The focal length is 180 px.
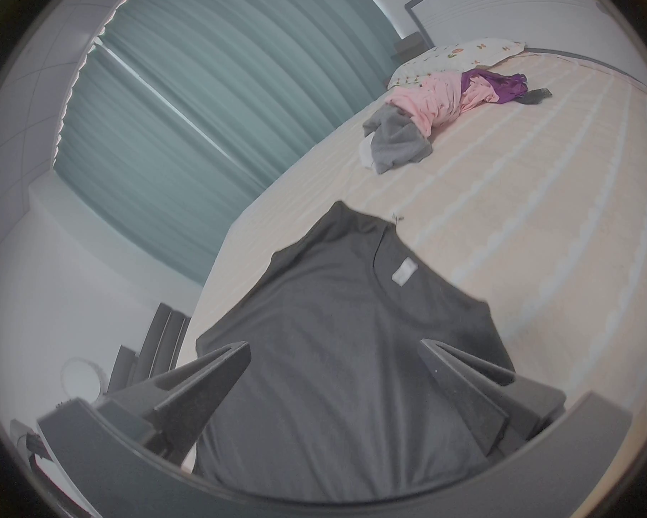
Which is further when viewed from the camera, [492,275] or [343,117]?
[343,117]

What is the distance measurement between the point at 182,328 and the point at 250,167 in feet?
6.27

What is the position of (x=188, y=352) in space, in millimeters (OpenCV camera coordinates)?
(-521, 361, 576)

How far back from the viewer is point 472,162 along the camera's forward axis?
22.3 centimetres

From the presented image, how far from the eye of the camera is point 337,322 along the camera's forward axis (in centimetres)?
23.9

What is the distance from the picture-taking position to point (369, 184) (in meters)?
0.38

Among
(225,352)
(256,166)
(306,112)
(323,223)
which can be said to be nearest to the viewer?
(225,352)

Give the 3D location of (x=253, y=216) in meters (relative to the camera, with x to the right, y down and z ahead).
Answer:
(-0.381, -0.229, 0.964)

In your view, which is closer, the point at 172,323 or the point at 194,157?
the point at 194,157

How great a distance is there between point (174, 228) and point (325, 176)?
1.94 meters

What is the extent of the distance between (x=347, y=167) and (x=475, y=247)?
433mm

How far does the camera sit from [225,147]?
1236 millimetres

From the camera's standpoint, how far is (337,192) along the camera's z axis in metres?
0.45

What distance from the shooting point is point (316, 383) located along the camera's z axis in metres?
0.21

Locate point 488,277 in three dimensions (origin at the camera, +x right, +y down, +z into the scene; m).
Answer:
(0.166, 0.020, 0.147)

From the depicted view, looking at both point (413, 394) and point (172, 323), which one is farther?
point (172, 323)

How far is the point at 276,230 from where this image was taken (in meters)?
0.59

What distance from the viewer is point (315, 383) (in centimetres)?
20.7

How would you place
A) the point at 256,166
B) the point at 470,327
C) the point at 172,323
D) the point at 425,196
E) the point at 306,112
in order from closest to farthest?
the point at 470,327 → the point at 425,196 → the point at 306,112 → the point at 256,166 → the point at 172,323

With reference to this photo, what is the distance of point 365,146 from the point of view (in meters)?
0.41

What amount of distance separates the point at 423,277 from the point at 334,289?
5.04 inches

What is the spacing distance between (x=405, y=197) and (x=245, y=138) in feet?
4.79

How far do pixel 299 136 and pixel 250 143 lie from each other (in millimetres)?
395
